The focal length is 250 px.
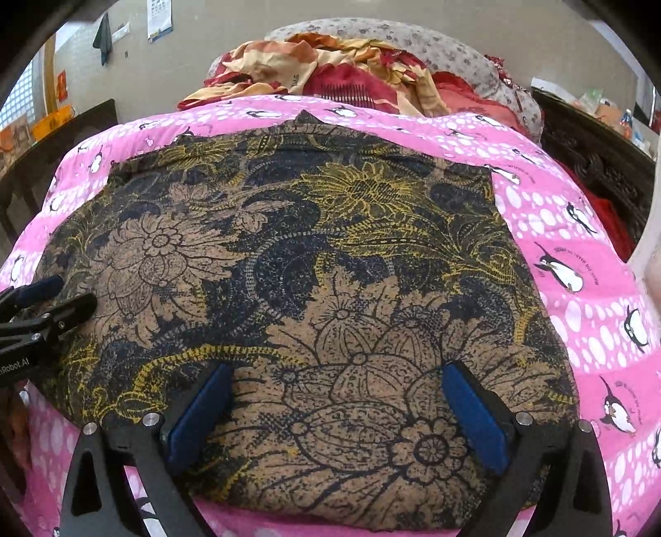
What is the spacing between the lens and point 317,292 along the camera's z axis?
12.3cm

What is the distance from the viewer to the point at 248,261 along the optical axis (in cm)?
13.3

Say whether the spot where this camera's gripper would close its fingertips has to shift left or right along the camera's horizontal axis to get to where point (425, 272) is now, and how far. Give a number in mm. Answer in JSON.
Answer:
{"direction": "right", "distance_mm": 49}

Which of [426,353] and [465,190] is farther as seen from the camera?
[465,190]

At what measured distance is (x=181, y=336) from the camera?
105 millimetres

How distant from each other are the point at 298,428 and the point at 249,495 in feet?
0.11

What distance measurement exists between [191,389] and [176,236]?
113 millimetres

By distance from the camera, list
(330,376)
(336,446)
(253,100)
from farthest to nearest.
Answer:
(253,100)
(330,376)
(336,446)

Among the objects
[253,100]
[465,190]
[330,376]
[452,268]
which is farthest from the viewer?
[253,100]

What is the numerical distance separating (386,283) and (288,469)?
0.10m

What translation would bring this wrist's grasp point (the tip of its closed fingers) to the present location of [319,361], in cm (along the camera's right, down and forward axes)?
(-0.7, -0.8, -2.7)

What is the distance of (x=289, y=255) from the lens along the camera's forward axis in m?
0.14

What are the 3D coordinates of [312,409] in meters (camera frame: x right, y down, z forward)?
(-0.007, 0.044, 0.089)

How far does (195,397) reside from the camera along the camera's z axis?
7.3 cm

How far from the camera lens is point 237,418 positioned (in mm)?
84

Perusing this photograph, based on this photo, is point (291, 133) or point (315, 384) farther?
point (291, 133)

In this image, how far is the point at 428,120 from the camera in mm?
351

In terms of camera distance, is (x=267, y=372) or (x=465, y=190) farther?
(x=465, y=190)

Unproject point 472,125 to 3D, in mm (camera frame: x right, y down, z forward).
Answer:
(237, -281, 318)

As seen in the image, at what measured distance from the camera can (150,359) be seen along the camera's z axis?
0.308 ft

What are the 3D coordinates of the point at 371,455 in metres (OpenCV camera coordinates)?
(0.014, 0.058, 0.076)

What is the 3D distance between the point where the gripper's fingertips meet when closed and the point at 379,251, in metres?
0.06

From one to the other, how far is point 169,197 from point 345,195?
151 mm

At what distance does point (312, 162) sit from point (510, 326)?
181 millimetres

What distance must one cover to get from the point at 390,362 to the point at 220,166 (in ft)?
0.68

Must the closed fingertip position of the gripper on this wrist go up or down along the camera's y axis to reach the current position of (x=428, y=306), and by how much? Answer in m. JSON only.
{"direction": "up", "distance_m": 0.029}

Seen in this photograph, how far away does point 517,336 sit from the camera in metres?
0.10
